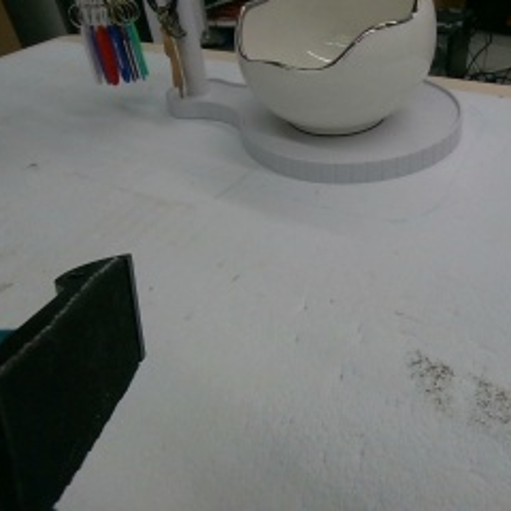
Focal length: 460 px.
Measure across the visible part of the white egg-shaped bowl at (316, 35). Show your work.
Actual size ≈ 12.0 cm
Opposite edges: (241, 67), (429, 67)
Size in the image = 429 − 241 = 188 px
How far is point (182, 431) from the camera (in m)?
0.177
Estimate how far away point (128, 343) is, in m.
0.087
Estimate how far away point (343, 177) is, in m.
0.299
